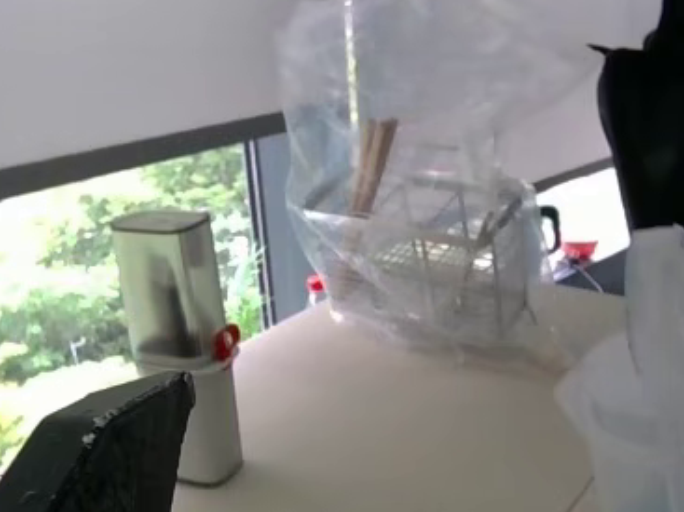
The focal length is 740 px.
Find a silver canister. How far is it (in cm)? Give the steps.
Location: (174, 304)
Opposite edges: (158, 211), (203, 485)
Apparent size = sqrt((203 - 158)^2 + (485 - 211)^2) = 278 px
Real size ≈ 19.7 cm
Depth = focal length * real size / apparent size = 740 * 19.7 / 278 = 52.4 cm
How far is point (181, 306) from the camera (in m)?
0.497
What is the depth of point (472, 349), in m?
0.682
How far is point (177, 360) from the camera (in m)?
0.506
